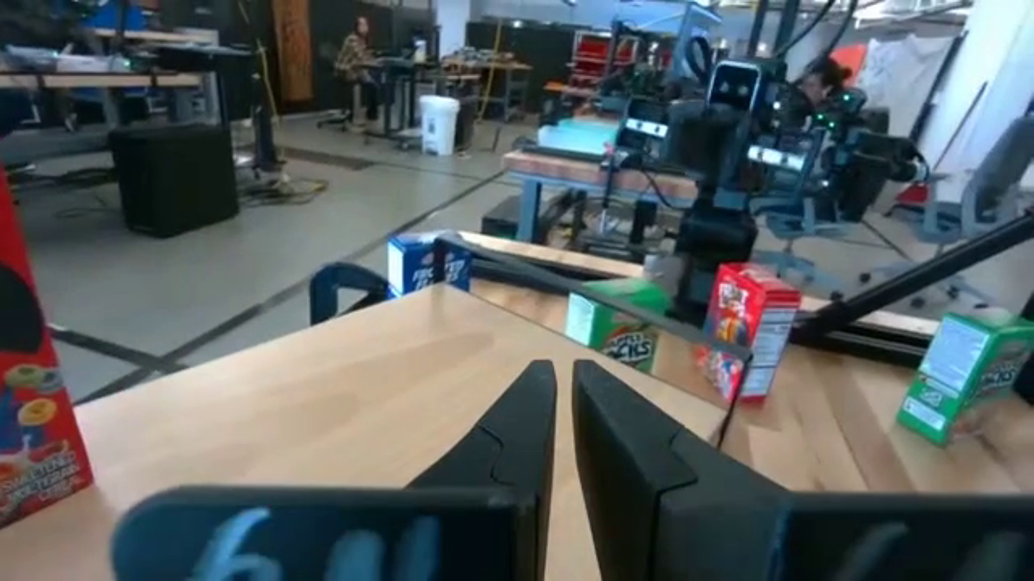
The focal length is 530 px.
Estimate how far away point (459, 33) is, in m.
5.084
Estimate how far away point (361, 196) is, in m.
4.023
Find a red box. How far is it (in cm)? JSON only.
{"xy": [755, 304], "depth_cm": 48.2}
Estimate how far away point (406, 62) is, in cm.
519.0
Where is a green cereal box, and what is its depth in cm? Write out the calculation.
Pixel: (981, 346)
Edge pixels: (933, 441), (998, 313)
Span in the image = √((998 − 933)² + (441 − 313)²) = 144 px
Actual span ≈ 13.0 cm
Distance from the camera = focal length × actual span / span in the image = 530 × 13.0 / 144 = 47.8 cm
